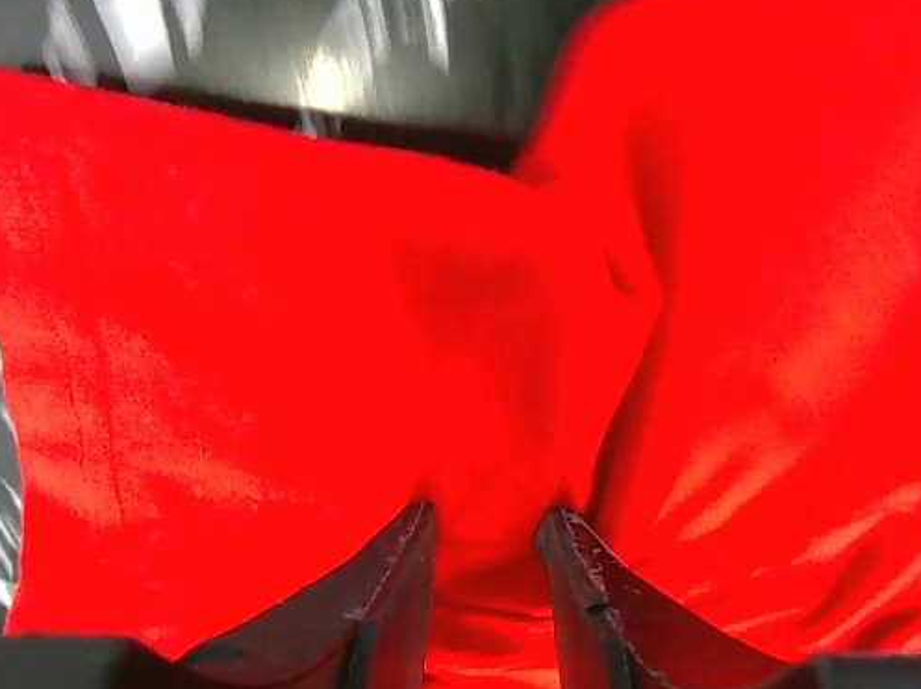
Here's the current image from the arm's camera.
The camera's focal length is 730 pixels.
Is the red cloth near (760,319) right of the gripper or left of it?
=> Right.
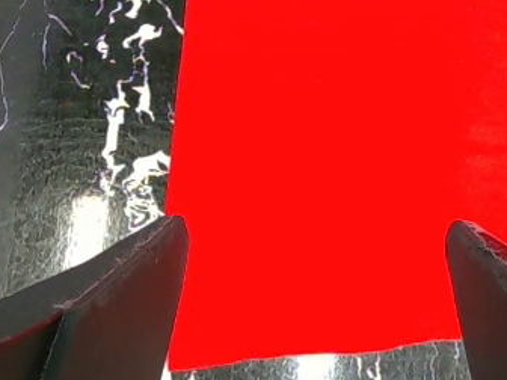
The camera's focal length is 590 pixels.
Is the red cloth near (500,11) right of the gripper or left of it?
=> Right.
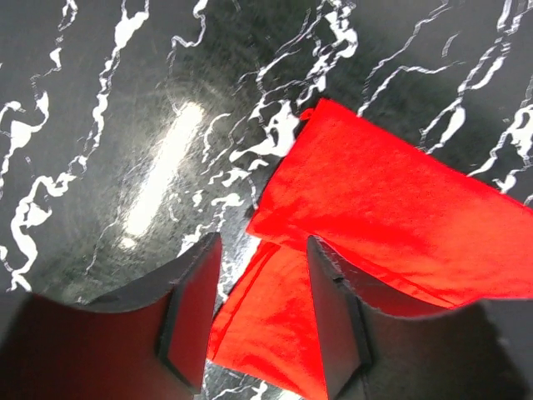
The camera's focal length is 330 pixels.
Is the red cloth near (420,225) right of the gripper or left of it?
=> Right.
